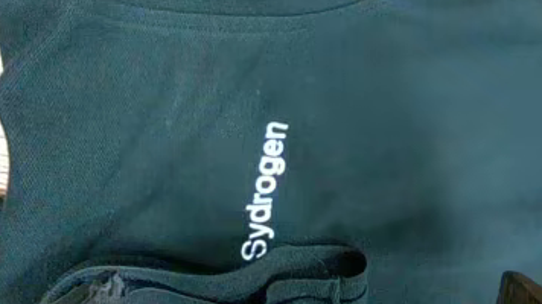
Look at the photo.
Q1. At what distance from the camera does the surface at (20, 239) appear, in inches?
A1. Approximately 7.1 inches.

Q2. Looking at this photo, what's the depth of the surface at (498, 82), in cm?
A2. 24.9 centimeters, roughly.

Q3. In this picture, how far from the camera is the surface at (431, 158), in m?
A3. It's 0.245 meters away.

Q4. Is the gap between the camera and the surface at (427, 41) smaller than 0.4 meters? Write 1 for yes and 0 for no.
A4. 1

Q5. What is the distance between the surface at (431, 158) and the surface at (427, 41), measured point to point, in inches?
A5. Close to 2.3 inches.

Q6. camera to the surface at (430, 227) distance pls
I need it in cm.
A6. Close to 25.2 centimeters.

